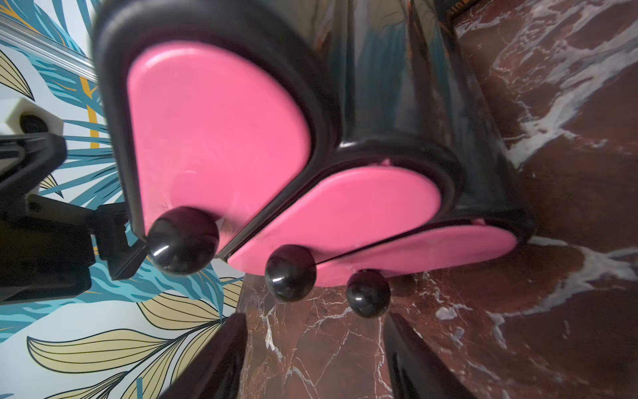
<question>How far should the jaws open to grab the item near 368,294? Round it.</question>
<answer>0.03 meters</answer>
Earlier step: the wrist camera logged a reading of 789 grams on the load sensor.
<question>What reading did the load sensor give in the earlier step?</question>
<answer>789 grams</answer>
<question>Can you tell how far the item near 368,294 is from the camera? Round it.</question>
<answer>0.15 meters</answer>
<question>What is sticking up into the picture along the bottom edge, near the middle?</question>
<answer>They are two dark gripper fingers, with a gap between them.</answer>
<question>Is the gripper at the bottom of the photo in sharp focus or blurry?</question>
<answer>Blurry</answer>
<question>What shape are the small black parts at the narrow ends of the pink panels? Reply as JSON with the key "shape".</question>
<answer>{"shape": "sphere"}</answer>
